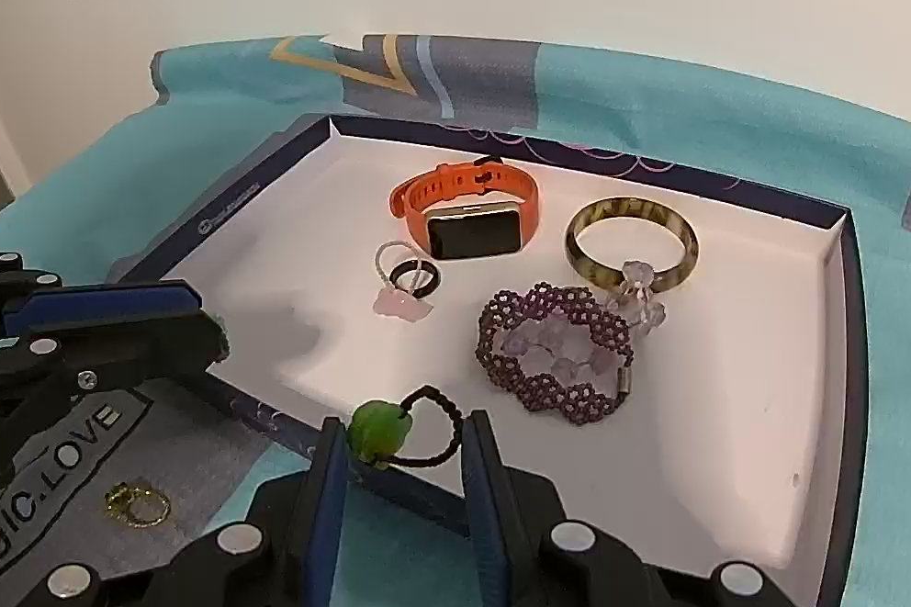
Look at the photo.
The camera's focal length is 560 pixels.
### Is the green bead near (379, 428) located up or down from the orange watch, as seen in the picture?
down

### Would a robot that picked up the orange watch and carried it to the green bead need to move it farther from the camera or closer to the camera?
closer

